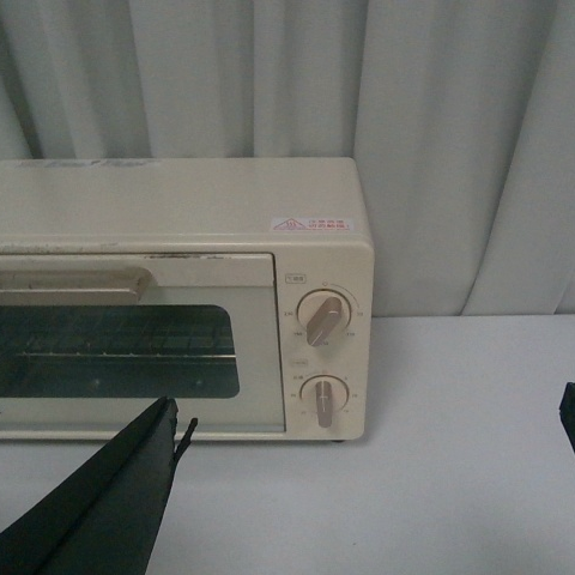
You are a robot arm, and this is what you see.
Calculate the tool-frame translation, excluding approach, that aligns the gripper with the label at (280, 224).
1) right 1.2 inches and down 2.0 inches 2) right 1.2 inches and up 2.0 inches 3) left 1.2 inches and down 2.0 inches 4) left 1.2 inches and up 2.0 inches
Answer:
3
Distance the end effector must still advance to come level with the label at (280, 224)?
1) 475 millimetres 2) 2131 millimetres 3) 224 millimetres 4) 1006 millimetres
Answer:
3
